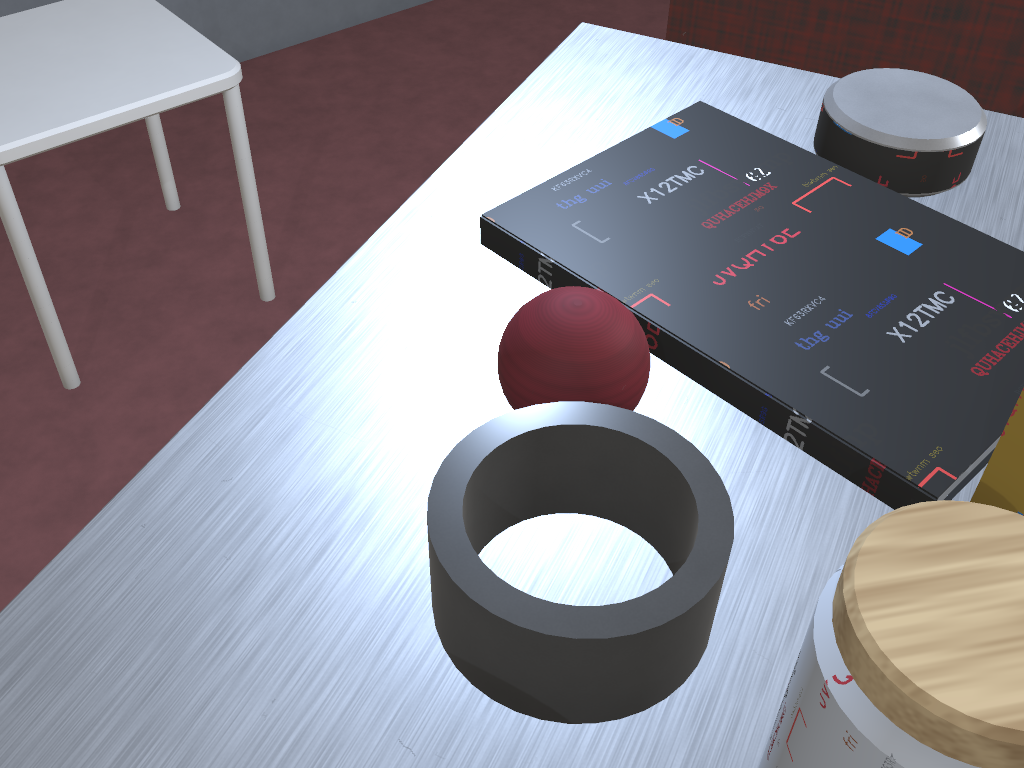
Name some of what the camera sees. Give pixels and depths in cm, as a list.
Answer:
- book [793,294]: 47.8 cm

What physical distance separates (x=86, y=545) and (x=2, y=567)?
1303 millimetres

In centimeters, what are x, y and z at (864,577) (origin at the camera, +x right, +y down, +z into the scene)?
(7.8, 4.3, 23.6)

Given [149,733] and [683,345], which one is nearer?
[149,733]

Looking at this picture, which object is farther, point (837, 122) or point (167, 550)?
point (837, 122)

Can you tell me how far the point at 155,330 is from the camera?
192.8 centimetres

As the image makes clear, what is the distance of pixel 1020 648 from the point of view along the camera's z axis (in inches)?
8.80

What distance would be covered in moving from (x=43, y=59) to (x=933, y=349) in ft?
5.343

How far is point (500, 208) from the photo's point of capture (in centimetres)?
52.4

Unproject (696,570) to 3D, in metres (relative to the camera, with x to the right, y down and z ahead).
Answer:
(0.056, 0.057, 0.328)

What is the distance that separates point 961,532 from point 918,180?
35.6 cm

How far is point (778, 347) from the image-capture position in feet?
1.482

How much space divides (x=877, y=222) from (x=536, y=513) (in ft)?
0.793

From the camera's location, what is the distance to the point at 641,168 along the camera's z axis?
0.553 m

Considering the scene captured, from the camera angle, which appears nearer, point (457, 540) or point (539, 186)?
point (457, 540)

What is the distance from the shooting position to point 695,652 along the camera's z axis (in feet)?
1.136

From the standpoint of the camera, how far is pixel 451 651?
35.4 centimetres

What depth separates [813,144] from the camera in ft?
1.961
